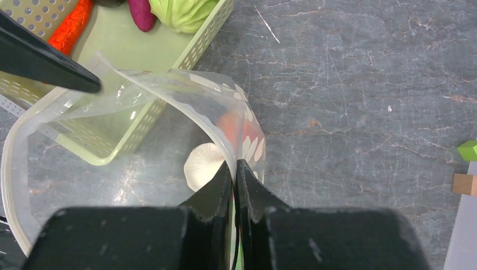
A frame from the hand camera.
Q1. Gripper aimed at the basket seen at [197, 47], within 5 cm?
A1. no

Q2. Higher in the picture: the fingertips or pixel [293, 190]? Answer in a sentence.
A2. In the picture, the fingertips appear higher than pixel [293, 190].

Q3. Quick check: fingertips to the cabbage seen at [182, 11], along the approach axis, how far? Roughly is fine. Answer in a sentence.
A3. That'd be 22 cm.

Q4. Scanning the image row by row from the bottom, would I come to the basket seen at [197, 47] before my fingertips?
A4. No.

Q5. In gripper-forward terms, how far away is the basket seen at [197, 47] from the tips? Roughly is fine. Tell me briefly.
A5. Around 21 cm to go.

